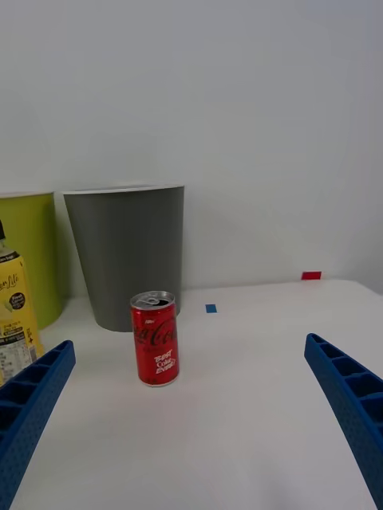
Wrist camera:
Prompt: Is the claim 'the gray bin located at [126, 255] is not on the right side of the photo' correct?
Response: yes

Prompt: Would tapping the gray bin located at [126, 255] from the right move it closer to the middle of the image?
Response: no

